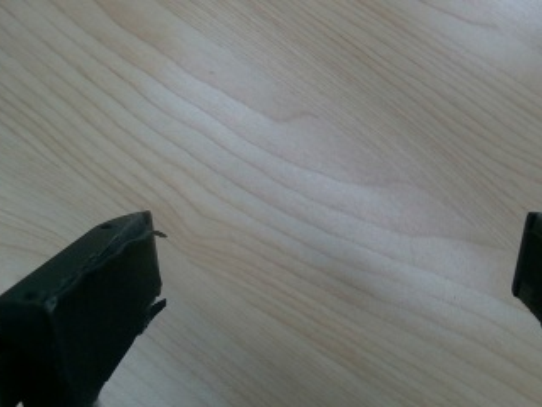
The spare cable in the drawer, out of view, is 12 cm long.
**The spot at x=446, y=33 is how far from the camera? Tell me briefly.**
It's roughly 0.176 m from the lens.

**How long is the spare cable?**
12 cm

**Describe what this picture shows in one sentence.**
Two black gripper fingers, the left one with ragged edges, sit at the sides of the frame over an empty, pale wood-grain surface.

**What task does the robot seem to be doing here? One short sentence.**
No clear task is visible; the open gripper is just over a bare surface.

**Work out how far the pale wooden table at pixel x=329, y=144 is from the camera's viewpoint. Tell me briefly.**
It's 0.168 m away.

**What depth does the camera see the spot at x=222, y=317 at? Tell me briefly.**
Somewhere near 0.158 m.

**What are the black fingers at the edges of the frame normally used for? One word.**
Gripping

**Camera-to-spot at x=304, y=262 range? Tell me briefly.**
The depth is 0.161 m.

